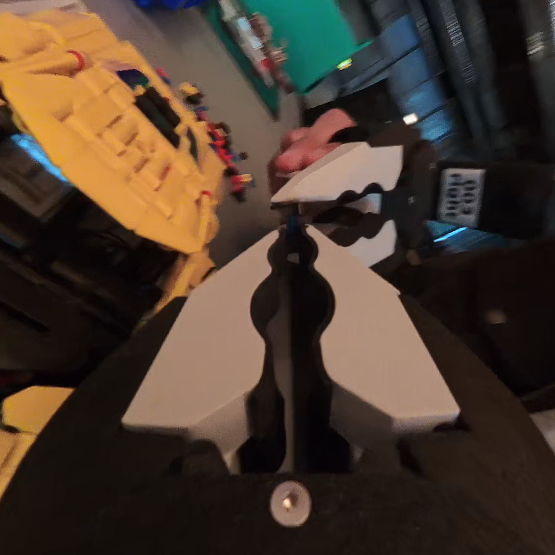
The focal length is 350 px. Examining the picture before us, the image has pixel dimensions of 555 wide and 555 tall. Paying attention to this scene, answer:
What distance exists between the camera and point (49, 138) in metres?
0.094

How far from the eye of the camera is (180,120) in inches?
8.18

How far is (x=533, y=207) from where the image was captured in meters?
0.193

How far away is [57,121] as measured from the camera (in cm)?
9.8

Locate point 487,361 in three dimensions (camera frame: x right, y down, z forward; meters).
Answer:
(0.190, 0.075, 0.305)

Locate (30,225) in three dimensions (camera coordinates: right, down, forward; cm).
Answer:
(-7.2, -1.6, 10.7)

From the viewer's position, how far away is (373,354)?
0.078 m

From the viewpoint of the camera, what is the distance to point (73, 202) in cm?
12.6

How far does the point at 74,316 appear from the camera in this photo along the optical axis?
0.343 feet

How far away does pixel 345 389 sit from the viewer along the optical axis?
7.0cm

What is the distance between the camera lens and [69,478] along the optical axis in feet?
0.197
